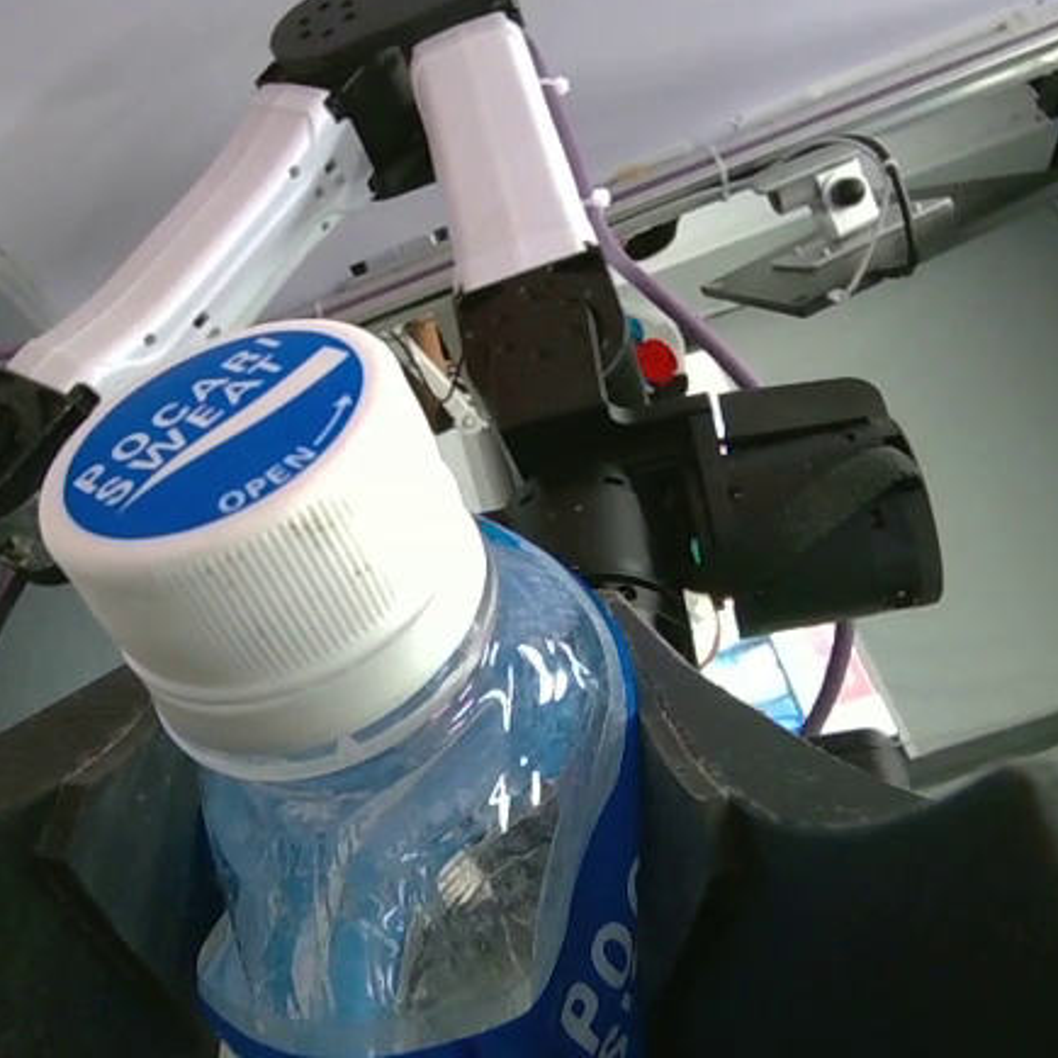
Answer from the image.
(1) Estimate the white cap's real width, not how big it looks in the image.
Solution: 0.032 m.
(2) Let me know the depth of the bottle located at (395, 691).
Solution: 0.085 m.
